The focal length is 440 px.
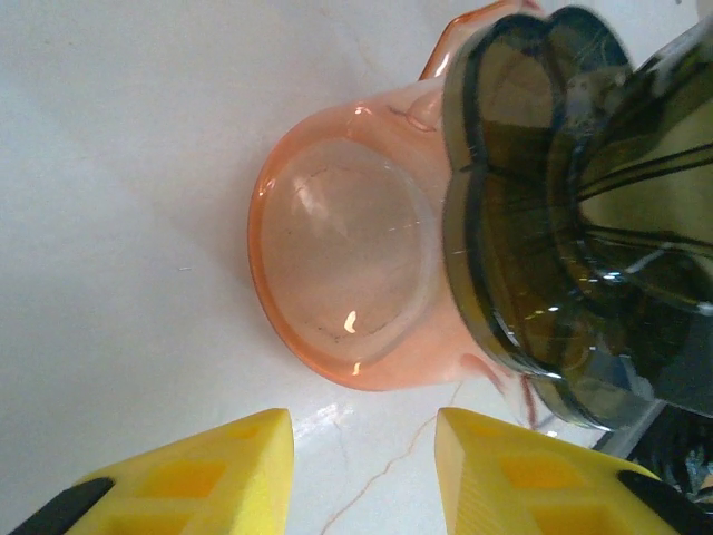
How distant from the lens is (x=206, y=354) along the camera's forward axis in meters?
0.14

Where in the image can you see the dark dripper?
[579,223]

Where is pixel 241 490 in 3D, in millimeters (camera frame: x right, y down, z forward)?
(-16, 31, 60)

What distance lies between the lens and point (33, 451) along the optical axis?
4.25 inches

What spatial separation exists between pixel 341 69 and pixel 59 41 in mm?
98

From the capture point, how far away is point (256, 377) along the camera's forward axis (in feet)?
0.47

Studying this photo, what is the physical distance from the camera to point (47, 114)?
0.12 metres

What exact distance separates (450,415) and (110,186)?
11.0 cm

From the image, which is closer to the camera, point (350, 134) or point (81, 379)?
point (81, 379)

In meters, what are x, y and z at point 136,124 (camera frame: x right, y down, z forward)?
(-0.066, -0.043, 0.129)

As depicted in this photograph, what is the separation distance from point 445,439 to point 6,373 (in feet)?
0.35

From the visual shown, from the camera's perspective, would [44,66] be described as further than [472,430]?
Yes

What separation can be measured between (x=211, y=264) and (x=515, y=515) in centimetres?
11.2

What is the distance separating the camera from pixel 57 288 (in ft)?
0.37

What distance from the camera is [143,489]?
0.201 feet

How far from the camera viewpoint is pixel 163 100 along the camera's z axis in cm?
13.5

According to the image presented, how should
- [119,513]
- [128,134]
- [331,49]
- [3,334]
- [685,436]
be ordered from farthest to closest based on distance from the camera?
1. [685,436]
2. [331,49]
3. [128,134]
4. [3,334]
5. [119,513]

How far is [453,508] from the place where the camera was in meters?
0.08
